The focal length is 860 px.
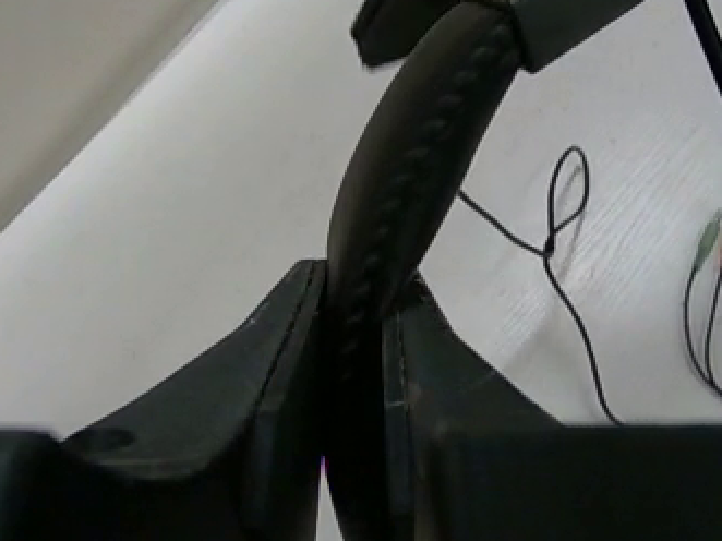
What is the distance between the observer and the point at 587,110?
0.625 m

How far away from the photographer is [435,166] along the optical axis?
10.5 cm

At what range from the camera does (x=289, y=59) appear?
0.706m

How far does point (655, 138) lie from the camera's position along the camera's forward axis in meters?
0.605

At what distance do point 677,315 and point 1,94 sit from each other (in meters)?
0.522

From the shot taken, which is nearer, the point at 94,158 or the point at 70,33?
the point at 70,33

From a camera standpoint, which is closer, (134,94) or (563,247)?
(563,247)

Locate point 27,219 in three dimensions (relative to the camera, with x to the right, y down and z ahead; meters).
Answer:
(-0.277, -0.044, 0.721)

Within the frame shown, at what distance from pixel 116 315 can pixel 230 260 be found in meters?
0.098

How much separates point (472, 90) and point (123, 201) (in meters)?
0.636

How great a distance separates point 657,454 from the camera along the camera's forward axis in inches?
1.39

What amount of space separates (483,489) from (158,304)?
650mm

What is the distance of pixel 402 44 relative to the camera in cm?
31.2

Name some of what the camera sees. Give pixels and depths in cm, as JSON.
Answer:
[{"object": "padded headband", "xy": [417, 123], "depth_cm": 10.4}]

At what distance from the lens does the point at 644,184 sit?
0.597 meters

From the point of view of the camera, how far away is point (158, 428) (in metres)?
0.078

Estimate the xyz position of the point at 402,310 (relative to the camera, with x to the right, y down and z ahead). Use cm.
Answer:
(0.6, 0.5, 11.3)

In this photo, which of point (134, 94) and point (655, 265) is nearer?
point (655, 265)
